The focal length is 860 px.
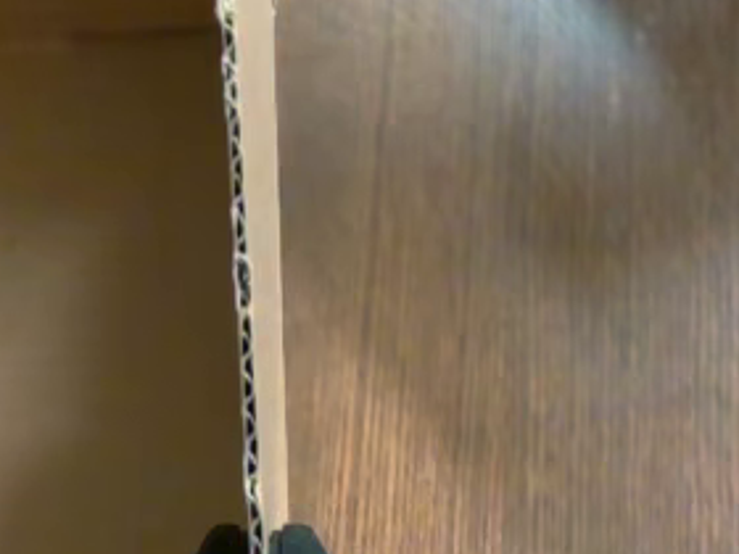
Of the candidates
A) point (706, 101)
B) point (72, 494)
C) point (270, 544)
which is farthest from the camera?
point (706, 101)

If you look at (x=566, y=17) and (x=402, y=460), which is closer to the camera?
(x=402, y=460)

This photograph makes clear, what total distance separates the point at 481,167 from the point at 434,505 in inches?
3.66

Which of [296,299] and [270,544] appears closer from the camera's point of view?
[270,544]

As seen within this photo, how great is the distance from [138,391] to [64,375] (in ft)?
0.07

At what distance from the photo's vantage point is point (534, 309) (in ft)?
0.78

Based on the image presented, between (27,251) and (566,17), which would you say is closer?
(27,251)

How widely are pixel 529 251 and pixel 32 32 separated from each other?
14.7 centimetres

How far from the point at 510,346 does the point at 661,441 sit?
45mm

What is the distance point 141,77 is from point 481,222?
0.10m

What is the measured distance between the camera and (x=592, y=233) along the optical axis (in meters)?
0.24

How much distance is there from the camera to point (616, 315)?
238 millimetres

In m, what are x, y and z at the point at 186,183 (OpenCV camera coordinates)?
(-0.050, -0.025, 0.227)

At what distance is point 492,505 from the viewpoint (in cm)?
23.0

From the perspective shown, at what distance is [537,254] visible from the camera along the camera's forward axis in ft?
0.79

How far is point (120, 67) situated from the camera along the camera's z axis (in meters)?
0.23

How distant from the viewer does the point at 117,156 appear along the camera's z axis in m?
0.23

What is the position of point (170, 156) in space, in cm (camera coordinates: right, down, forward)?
(-5.4, -3.2, 22.7)

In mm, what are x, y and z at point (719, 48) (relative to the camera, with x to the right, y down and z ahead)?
(97, -64, 251)

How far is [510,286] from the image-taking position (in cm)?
23.9

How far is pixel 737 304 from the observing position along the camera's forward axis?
23.9 cm

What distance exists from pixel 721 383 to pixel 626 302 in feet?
0.10

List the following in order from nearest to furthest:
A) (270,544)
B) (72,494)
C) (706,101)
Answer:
(270,544), (72,494), (706,101)
